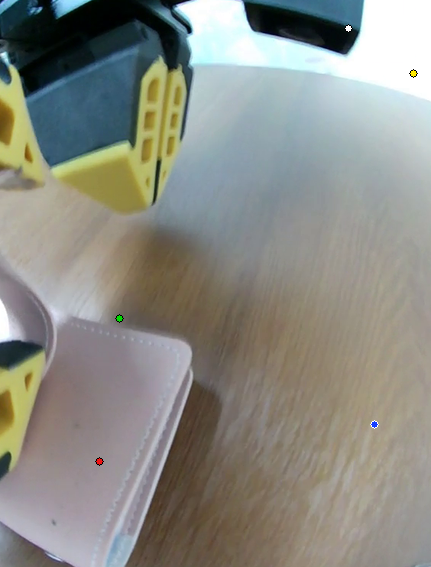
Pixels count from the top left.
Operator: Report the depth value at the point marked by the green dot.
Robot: 118 mm
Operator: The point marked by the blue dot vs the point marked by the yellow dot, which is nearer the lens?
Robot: the point marked by the blue dot
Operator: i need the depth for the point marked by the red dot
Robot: 72 mm
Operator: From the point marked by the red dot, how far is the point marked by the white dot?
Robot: 151 mm
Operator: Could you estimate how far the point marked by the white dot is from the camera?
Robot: 71 mm
